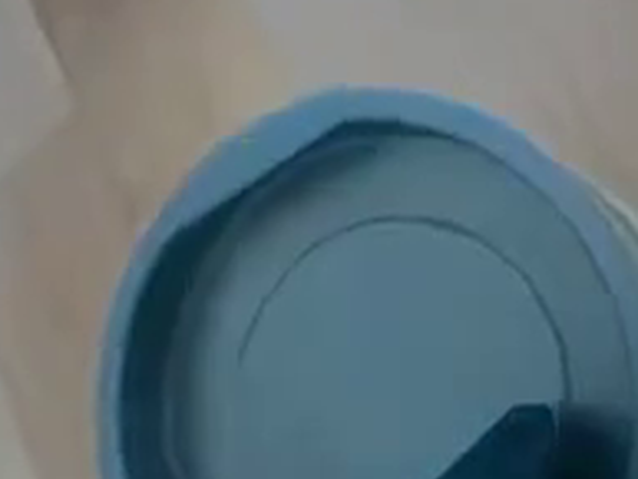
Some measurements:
pixel 242,80–pixel 332,14 distance (m): 0.024
pixel 487,186–pixel 378,447 distance (m): 0.031
pixel 77,21–pixel 84,34 distance (m): 0.004
